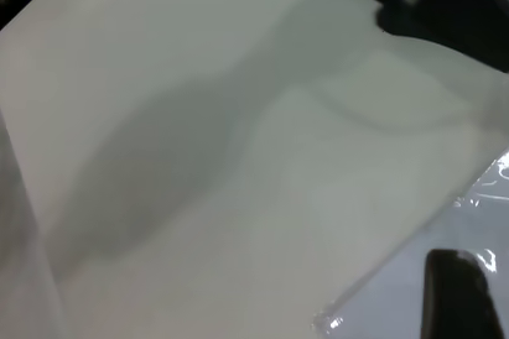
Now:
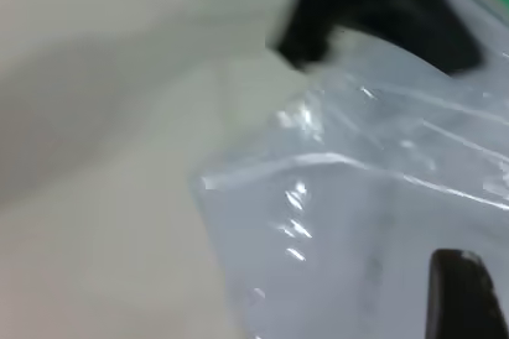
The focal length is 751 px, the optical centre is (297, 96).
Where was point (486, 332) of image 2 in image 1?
on the gripper
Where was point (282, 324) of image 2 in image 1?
out of view
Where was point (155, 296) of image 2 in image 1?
out of view
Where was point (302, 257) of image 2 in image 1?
hidden
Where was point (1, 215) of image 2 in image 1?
[160, 271]
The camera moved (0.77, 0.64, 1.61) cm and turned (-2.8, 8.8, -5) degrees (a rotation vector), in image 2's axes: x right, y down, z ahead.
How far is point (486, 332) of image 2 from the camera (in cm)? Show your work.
Match in image 1: it moves with the camera, so can't triangulate
Depth by eye: about 9.7 cm
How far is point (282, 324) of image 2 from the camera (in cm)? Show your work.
Match in image 1: out of view, so can't triangulate
Depth by eye: about 37.6 cm
